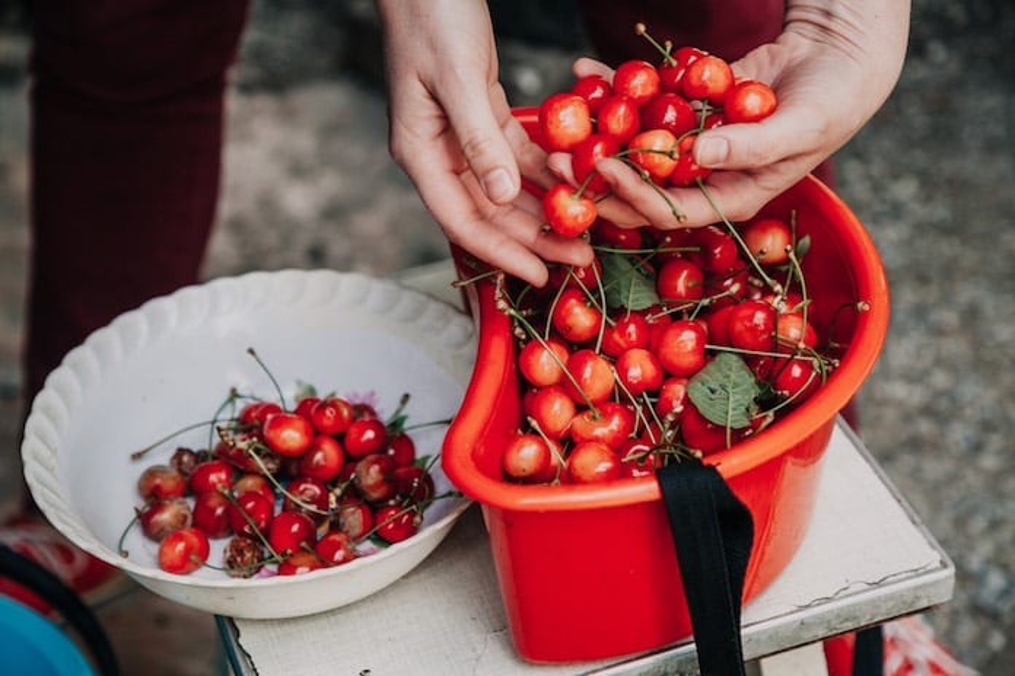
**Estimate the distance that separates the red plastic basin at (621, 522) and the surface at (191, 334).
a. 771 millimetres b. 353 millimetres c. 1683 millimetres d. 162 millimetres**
b

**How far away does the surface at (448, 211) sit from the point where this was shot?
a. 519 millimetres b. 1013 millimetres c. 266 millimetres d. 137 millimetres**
b

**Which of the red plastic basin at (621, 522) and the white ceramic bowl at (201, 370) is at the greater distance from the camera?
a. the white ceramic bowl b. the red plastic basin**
a

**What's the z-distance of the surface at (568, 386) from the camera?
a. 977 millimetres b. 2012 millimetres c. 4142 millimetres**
a

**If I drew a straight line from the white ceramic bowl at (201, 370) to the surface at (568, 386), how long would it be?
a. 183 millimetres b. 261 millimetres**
b

